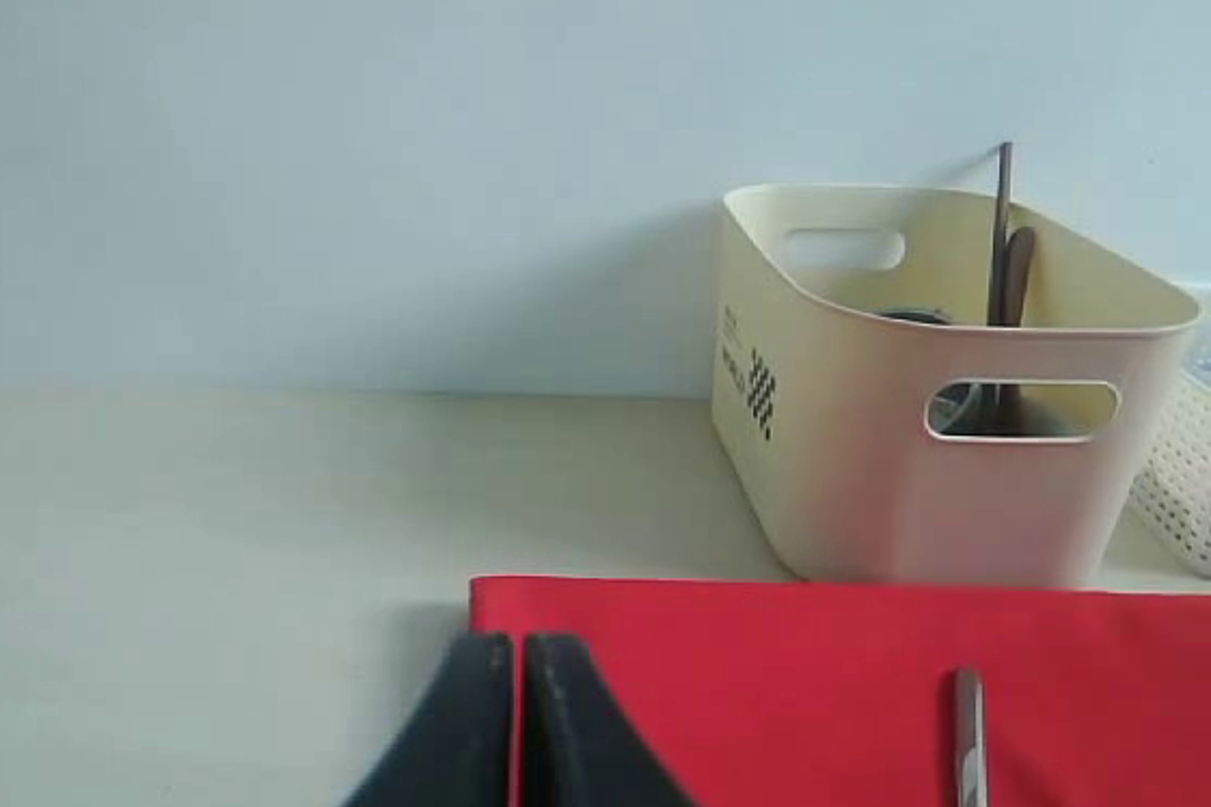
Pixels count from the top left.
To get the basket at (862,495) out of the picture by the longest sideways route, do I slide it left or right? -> left
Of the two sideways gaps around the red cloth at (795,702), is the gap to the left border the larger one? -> yes
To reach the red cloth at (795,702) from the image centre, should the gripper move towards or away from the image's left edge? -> away from
